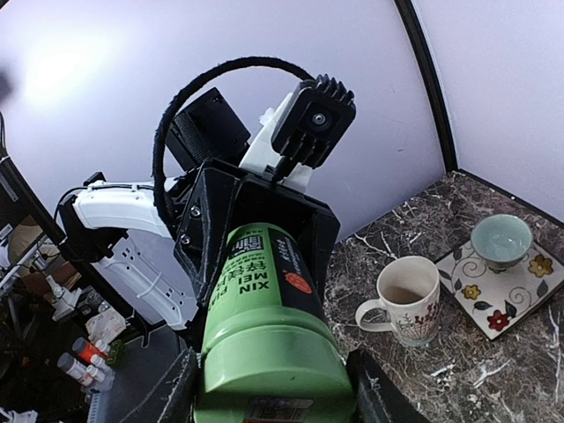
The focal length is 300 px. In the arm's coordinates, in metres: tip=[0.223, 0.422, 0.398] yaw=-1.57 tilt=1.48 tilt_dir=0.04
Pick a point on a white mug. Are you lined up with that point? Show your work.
White mug: at (408, 285)
Where the gripper would land if lowered straight down: (274, 365)
Gap right in the picture ≈ 0.090 m
Gap up in the picture ≈ 0.255 m
Picture right, in the arm's axes = (cos(yaw), sin(yaw)) = (cos(-1.57), sin(-1.57)) = (0.001, -1.000)
Picture up, in the arm's axes = (-sin(yaw), cos(yaw)) = (1.000, 0.001)
Move = gap right × picture right + gap up × picture up = 0.090 × (0.001, -1.000) + 0.255 × (1.000, 0.001) = (0.255, -0.090) m
Goal = tip + move = (0.223, 0.422) + (0.255, -0.090) = (0.478, 0.332) m
Distance to move = √(0.255² + (-0.090)²) = 0.270 m
Lined up (within 0.02 m)? 0.270 ≥ 0.02, so no
